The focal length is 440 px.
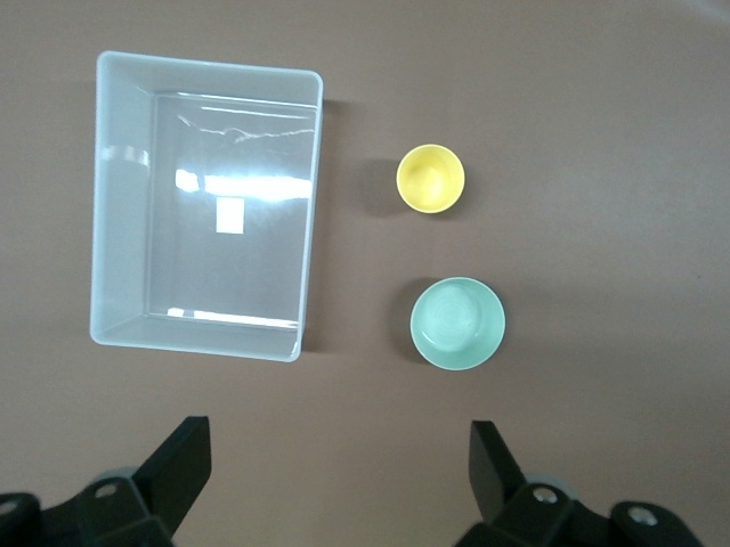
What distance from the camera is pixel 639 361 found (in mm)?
609

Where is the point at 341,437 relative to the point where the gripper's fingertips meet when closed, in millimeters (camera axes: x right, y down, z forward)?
(-27, 160, 452)

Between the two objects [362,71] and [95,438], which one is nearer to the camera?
[362,71]

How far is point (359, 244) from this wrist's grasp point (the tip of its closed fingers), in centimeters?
43.7

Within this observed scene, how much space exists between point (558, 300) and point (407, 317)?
206 mm

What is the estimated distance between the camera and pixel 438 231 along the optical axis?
588mm

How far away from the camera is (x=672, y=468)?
62.8 centimetres

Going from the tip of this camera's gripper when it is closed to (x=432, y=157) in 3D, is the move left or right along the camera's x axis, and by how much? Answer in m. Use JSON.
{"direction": "right", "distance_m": 0.090}

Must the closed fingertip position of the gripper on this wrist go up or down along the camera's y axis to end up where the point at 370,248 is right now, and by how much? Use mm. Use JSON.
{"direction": "up", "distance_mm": 101}

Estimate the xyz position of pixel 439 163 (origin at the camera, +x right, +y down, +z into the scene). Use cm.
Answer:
(9.0, -14.5, 55.7)

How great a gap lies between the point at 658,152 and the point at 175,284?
0.666m

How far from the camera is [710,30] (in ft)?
1.846

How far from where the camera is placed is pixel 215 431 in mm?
613

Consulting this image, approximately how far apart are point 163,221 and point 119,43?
0.229 meters

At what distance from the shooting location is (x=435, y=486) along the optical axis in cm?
62.6

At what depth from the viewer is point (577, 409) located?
61.6cm

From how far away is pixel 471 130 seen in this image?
1.883ft

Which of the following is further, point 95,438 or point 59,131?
point 95,438

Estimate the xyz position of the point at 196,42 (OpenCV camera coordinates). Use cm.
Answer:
(-21.8, -30.0, 55.7)

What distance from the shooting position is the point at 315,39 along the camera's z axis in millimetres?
558

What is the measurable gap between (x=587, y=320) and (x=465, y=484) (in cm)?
28.7

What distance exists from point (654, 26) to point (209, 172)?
0.602 meters

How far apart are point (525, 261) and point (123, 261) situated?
0.516 meters

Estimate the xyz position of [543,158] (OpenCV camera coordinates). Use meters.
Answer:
(0.230, -0.157, 0.578)
